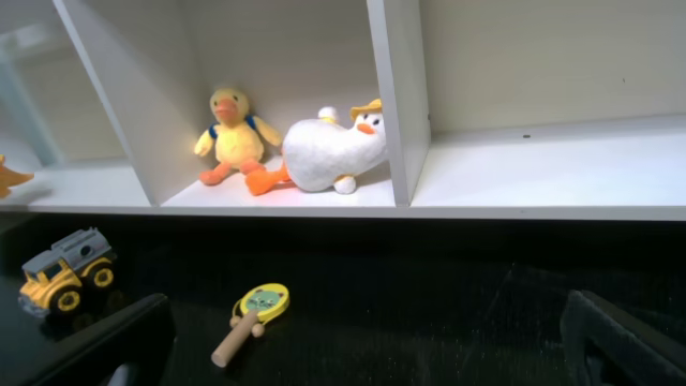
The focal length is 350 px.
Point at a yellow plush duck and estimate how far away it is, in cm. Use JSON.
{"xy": [239, 149], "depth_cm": 47.1}
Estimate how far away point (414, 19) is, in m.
0.369
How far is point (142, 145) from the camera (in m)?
0.418
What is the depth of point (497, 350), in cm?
26.9
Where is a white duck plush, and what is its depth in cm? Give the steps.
Location: (332, 151)
Edges: (310, 119), (320, 190)
Size in pixels = √((320 - 310)² + (190 - 119)²) = 72 px
Physical size ≈ 7.5 cm
Depth = focal length · physical size / size in pixels = 350 · 7.5 / 72 = 36.5 cm
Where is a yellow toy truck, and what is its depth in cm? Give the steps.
Location: (72, 266)
Edges: (48, 251), (81, 299)
Size in pixels = √((81 - 48)² + (299 - 251)²) = 58 px
Physical size ≈ 6.9 cm
Depth = focal length · physical size / size in pixels = 350 · 6.9 / 58 = 41.6 cm
